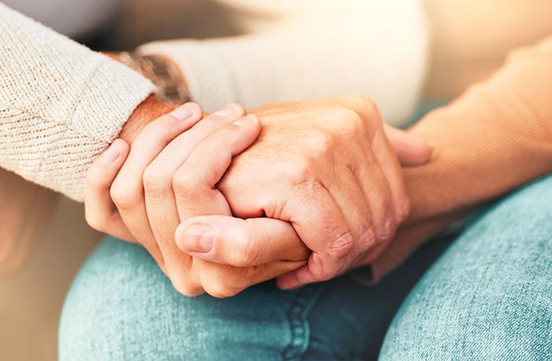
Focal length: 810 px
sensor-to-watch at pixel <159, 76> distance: 473 mm.
